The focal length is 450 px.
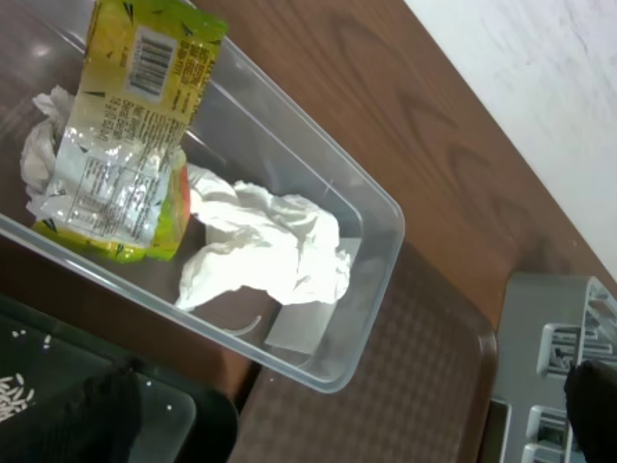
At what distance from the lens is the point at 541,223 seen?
0.645 m

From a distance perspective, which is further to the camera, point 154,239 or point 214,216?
point 214,216

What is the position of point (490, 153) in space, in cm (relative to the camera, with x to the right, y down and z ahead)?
(23.8, -10.2, 56.8)

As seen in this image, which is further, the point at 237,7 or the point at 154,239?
the point at 237,7

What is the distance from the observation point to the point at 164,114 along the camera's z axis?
0.229 metres

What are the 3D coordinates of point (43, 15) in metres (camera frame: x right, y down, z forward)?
(-0.152, -0.124, 0.271)

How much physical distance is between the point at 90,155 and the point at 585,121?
1.796 ft

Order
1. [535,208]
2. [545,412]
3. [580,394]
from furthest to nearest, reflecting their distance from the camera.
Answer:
1. [535,208]
2. [545,412]
3. [580,394]

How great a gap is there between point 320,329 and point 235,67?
16.9 centimetres

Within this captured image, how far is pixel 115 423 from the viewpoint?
9.4cm

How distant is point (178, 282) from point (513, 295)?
433 mm

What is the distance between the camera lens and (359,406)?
0.398m

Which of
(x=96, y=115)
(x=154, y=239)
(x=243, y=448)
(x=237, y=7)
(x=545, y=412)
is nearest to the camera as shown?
(x=96, y=115)

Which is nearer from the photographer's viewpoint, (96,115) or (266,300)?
(96,115)

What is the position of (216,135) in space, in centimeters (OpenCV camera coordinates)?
(-6.0, -6.4, 30.7)

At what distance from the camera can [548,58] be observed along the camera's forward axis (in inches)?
18.52

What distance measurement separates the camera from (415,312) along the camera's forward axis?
0.451 m

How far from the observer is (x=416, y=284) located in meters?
0.453

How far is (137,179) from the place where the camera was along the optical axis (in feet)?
0.754

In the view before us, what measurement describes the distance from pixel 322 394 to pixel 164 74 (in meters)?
0.271

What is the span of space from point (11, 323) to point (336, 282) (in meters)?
0.183

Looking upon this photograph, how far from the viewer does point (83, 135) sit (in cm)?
21.5

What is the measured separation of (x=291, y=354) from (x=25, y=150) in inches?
7.47
